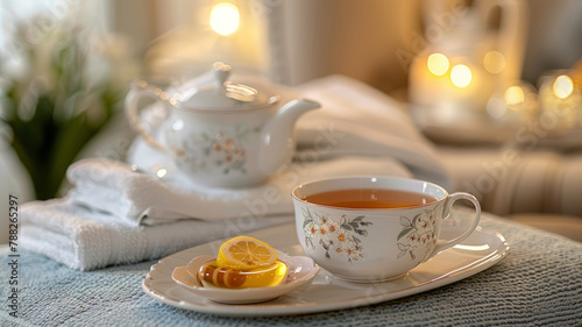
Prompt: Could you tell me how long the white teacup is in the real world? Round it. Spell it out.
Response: five inches

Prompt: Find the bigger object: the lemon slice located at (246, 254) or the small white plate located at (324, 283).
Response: the small white plate

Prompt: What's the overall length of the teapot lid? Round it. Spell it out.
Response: three inches

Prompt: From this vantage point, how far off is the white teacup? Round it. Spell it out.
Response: twenty-six inches

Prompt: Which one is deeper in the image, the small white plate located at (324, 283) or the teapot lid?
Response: the teapot lid

